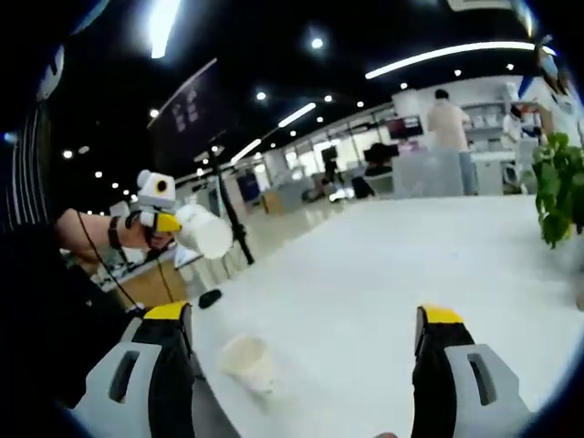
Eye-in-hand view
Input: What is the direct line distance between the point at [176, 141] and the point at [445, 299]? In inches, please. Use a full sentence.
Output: A straight line from the point at [176, 141] to the point at [445, 299] would be 42.4 inches long.
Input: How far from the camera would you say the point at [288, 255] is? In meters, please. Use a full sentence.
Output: The z-distance from the camera to the point at [288, 255] is 0.784 meters.
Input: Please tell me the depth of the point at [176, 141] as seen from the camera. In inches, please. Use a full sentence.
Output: In this image, the depth of the point at [176, 141] is roughly 27.0 inches.
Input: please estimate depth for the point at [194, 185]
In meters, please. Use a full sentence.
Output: The camera is separated from the point at [194, 185] by 5.395 meters.
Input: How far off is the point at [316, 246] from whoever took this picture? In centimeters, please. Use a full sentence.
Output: The z-distance from the camera to the point at [316, 246] is 79.0 centimeters.
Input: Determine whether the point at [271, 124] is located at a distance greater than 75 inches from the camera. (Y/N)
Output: Y
